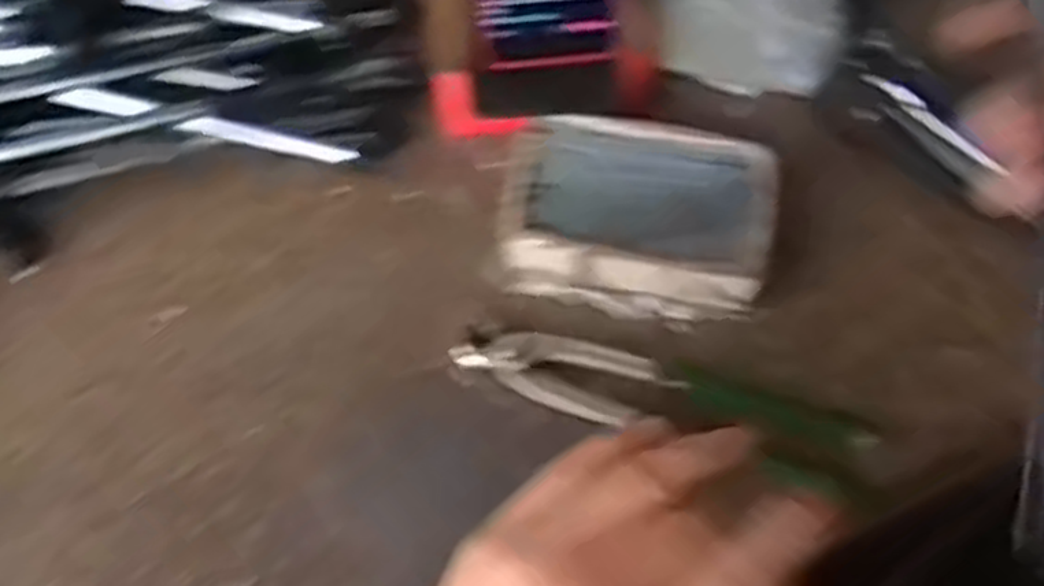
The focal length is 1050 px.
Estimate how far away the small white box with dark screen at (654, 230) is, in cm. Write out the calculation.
Edge pixels: (496, 215), (777, 214)
Physical size ≈ 14.4 cm
Size in the image = √((777 - 496)² + (215 - 214)²) = 281 px
Depth = focal length · physical size / size in the image = 1050 · 14.4 / 281 = 53.8 cm
